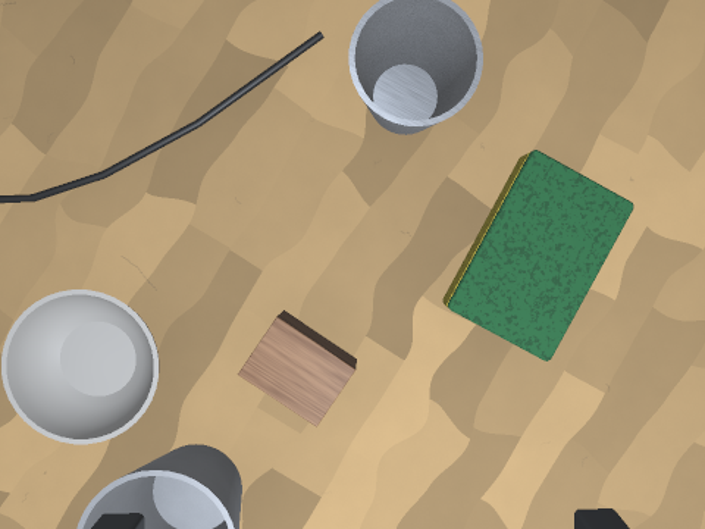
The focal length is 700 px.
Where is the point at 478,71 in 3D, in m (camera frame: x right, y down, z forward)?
(0.061, -0.094, 0.341)

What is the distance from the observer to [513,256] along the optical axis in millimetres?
408

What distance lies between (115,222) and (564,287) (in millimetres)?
279

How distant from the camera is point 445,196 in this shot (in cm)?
44.2

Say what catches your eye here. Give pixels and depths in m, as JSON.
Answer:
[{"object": "block", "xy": [298, 368], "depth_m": 0.412}, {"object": "sponge", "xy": [538, 254], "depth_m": 0.408}, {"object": "cup", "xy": [414, 62], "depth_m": 0.429}, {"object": "bowl", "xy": [80, 366], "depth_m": 0.447}]

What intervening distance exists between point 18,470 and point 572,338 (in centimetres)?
36.2

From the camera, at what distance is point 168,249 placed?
1.466 feet

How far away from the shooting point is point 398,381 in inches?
17.62

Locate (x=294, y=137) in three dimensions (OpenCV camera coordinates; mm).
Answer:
(-36, -80, 442)

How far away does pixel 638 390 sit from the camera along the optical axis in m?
0.445

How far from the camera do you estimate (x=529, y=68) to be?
1.435ft

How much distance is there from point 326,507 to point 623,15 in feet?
1.199

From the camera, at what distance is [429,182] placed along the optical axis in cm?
44.2

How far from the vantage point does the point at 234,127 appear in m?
0.443

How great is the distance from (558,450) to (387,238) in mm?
176
